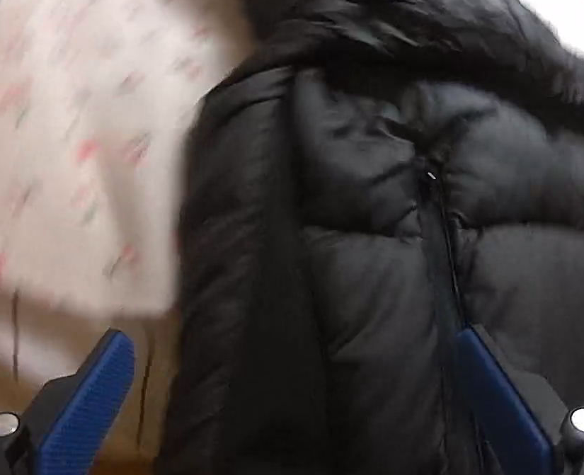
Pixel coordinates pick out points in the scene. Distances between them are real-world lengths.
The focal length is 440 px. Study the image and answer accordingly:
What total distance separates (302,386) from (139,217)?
93mm

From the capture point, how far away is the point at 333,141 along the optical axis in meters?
0.197

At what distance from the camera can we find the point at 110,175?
17.1 cm

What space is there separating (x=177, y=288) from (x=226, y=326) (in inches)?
1.17

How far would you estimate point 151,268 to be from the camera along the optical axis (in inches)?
6.55

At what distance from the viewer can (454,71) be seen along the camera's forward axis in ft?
0.830

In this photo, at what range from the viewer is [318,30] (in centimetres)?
22.2

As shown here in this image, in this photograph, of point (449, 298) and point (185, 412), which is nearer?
point (185, 412)

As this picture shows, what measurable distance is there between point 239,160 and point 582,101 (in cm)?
31.1

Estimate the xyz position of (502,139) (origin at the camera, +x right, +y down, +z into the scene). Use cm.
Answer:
(12.6, -5.8, 23.6)

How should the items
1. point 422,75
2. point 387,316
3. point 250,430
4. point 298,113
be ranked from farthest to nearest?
point 422,75, point 298,113, point 387,316, point 250,430

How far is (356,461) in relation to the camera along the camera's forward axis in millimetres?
139

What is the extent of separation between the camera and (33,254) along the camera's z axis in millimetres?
134

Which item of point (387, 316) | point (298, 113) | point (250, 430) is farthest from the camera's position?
point (298, 113)

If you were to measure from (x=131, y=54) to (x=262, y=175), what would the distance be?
11.1cm

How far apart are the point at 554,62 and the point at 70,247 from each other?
1.179ft

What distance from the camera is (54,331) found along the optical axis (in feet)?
0.448

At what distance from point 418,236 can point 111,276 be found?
5.14 inches

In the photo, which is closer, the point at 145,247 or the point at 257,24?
the point at 145,247

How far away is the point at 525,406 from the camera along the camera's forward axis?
0.248ft

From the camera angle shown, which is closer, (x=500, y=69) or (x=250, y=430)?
(x=250, y=430)

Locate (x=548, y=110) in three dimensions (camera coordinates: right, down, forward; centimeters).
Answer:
(20.2, -9.7, 29.0)

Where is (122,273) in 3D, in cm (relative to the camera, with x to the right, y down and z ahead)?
(-6.5, 1.4, 15.8)
